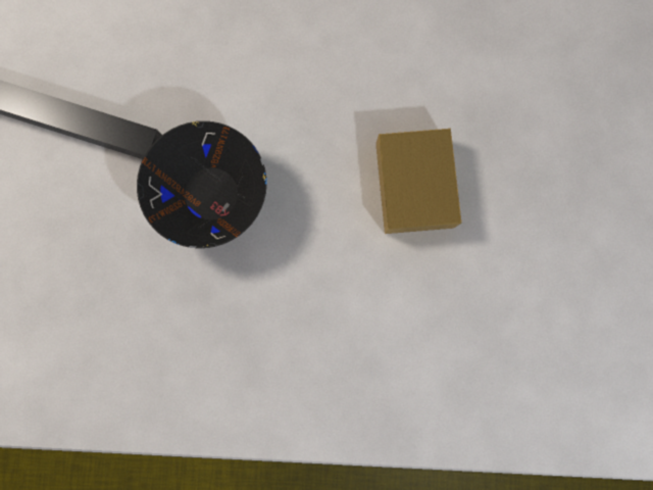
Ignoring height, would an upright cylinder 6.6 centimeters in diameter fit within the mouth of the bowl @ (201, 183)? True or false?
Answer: True.
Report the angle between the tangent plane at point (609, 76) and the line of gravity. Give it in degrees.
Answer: 90
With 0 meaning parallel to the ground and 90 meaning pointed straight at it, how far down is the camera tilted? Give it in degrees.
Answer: 83
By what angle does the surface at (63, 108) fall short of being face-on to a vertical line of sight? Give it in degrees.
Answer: 0
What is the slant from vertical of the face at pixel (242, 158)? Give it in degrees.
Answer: 37
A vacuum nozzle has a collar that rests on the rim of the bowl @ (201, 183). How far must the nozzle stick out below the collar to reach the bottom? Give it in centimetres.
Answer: 3.4
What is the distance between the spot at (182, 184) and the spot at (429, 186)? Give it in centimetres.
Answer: 19.1
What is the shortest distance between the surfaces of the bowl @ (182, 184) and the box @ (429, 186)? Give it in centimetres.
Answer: 8.7
